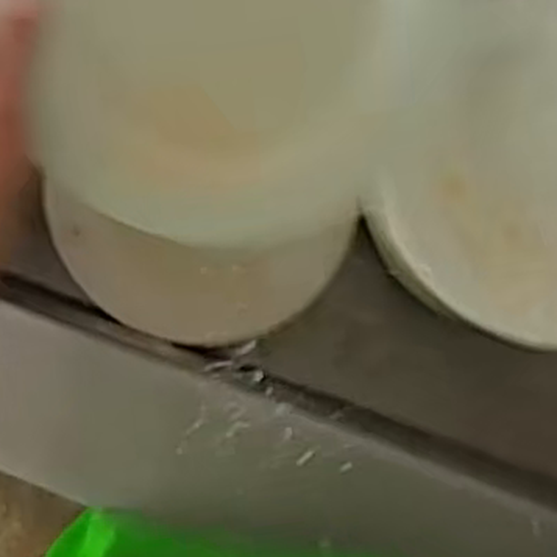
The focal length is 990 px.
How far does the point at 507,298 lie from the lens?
667 millimetres

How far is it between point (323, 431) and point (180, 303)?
21.4cm

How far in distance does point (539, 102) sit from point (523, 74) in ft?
0.07

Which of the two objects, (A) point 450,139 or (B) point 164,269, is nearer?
(A) point 450,139

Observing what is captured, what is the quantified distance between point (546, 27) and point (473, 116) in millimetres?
74

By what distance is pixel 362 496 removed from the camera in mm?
607

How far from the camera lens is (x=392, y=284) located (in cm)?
78.1

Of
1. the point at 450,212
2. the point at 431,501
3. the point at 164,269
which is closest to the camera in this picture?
the point at 431,501

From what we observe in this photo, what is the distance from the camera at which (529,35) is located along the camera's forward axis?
2.172 feet

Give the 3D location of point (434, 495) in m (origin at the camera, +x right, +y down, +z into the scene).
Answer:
(0.093, 0.130, 0.607)

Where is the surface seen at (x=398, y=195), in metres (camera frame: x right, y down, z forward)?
(0.079, -0.055, 0.665)

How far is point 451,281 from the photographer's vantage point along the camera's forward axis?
2.182 feet

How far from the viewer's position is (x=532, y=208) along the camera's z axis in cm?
67.9

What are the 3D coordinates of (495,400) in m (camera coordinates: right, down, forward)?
(0.166, 0.093, 0.782)

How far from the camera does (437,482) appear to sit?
60.9cm

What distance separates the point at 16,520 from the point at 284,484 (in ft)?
2.79

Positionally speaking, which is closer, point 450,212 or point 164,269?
point 450,212

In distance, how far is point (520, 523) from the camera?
2.003 ft

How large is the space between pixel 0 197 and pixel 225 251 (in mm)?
326

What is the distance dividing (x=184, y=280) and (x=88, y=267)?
0.08 meters

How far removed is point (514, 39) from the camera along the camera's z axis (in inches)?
26.06

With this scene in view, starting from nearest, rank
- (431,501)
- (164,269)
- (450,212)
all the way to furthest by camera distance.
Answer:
(431,501)
(450,212)
(164,269)
